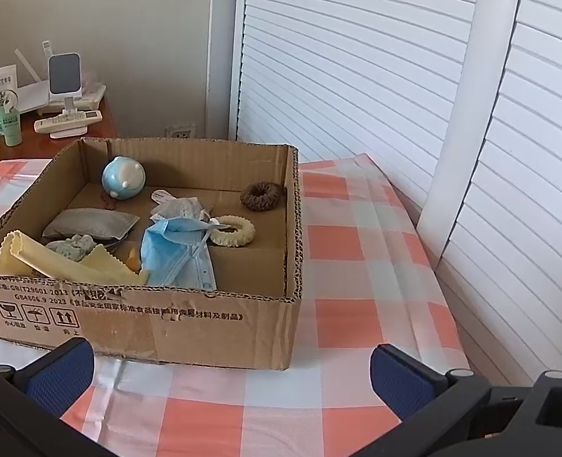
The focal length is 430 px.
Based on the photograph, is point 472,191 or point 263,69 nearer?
point 472,191

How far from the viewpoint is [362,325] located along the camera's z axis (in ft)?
1.17

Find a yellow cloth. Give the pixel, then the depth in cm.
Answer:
[56,262], 25.6 cm

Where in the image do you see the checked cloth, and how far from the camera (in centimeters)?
[340,310], 36.7 centimeters

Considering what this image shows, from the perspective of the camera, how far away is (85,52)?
89.1cm

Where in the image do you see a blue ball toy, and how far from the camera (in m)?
[122, 177], 0.424 m

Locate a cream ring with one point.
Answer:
(236, 237)

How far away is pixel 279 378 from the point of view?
30.5 centimetres

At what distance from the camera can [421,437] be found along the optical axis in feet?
0.23

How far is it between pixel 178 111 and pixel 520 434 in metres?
1.13

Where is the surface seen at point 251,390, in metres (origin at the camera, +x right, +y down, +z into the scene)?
(-0.020, 0.116, 0.295)

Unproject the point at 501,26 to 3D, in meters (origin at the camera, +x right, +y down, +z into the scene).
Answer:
(0.209, -0.187, 0.333)

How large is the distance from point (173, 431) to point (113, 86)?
0.93 metres

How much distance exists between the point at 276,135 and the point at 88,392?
72.6cm

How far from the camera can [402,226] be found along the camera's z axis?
19.10 inches

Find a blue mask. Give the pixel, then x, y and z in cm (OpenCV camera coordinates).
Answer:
[173, 253], at (-9.1, 2.1, 35.6)

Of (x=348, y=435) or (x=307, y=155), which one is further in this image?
(x=307, y=155)

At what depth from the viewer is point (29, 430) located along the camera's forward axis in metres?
0.06

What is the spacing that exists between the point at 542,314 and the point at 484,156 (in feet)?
0.54

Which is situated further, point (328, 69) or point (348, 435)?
point (328, 69)

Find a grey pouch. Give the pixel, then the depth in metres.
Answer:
(89, 224), 0.367 metres

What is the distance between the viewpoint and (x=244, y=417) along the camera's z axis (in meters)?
0.28

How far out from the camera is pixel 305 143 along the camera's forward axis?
80.0cm
